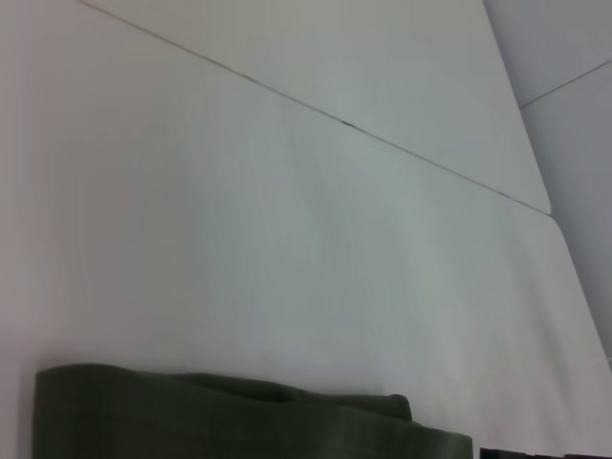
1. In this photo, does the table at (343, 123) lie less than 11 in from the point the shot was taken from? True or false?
False
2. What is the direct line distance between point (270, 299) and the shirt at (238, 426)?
Roughly 3 in
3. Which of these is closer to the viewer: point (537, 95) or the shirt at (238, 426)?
The shirt at (238, 426)
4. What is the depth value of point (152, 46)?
Roughly 13 in
